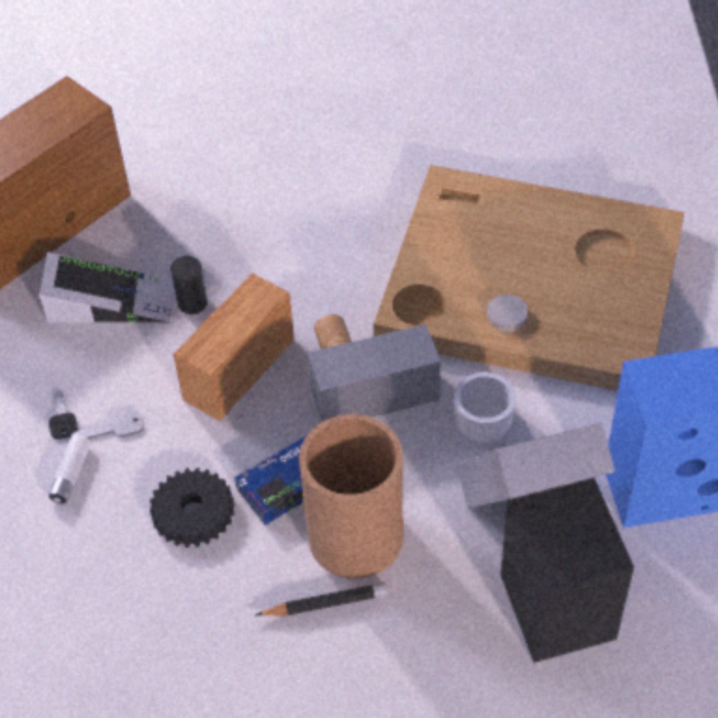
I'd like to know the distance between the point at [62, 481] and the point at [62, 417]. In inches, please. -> 2.5 in
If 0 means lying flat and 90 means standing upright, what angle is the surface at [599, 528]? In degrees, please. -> 0 deg
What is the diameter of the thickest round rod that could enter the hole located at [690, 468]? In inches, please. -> 0.8 in
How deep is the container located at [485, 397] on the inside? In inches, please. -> 1.0 in
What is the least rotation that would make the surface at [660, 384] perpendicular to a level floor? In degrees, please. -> 90 deg
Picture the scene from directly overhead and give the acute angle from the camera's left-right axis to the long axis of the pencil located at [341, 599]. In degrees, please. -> 11 deg
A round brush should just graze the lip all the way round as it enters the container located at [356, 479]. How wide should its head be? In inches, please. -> 2.3 in
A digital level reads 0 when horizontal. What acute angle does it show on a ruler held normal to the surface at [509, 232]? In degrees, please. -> 90 deg
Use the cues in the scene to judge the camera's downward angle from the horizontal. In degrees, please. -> 52 deg
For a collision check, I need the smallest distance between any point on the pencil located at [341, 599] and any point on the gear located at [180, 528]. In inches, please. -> 2.6 in
